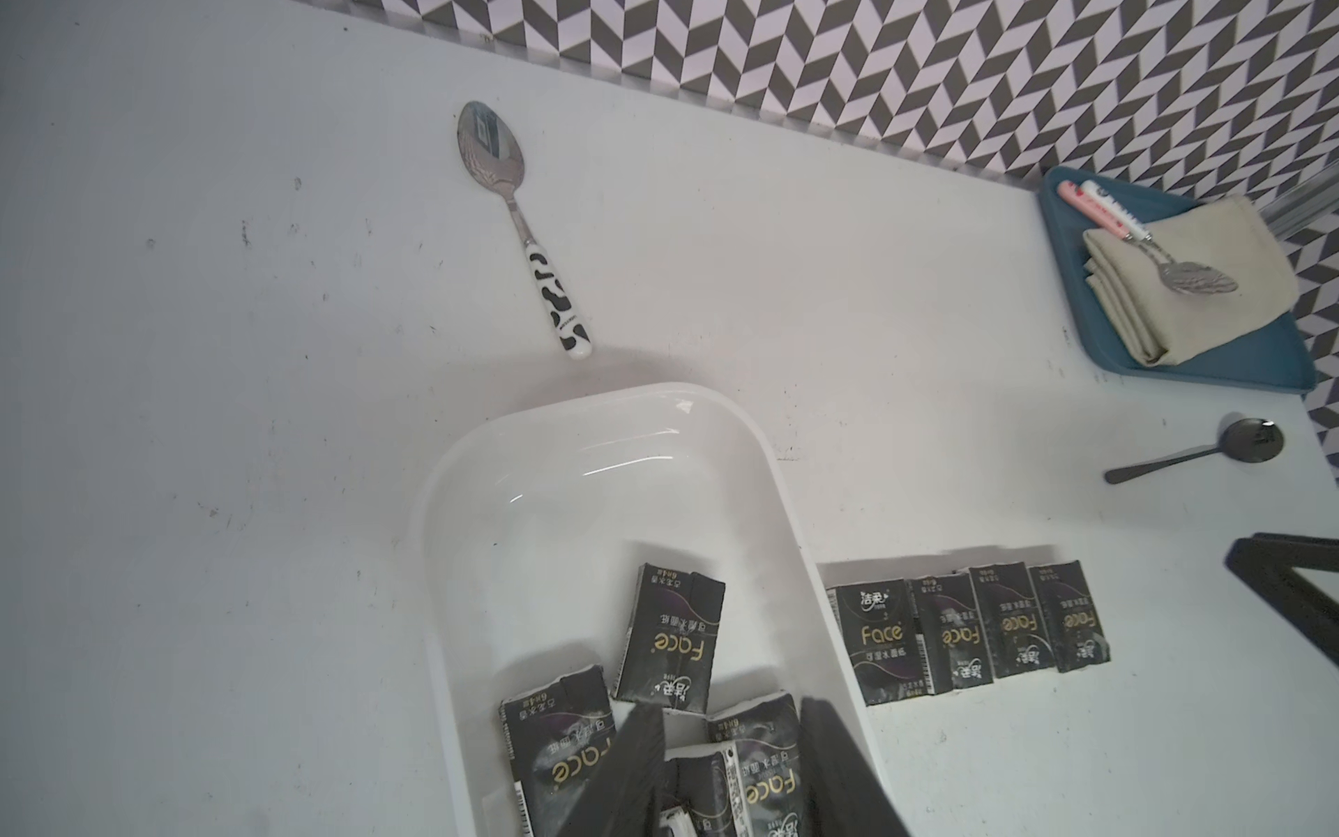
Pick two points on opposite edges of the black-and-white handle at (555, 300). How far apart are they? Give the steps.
Physical size ~ 8.6 cm
Endpoints: (528, 242), (583, 357)
Size in the image = sqrt((583 - 528)**2 + (357 - 242)**2) = 127 px
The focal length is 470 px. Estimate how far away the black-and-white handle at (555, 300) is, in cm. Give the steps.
Distance = focal length * physical size / size in the image = 470 * 8.6 / 127 = 31.8 cm
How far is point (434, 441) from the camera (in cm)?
26.6
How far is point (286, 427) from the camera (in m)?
0.250
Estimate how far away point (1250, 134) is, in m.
0.503
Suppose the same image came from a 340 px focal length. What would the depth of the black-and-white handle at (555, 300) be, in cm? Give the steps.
Distance = focal length * physical size / size in the image = 340 * 8.6 / 127 = 23.0 cm
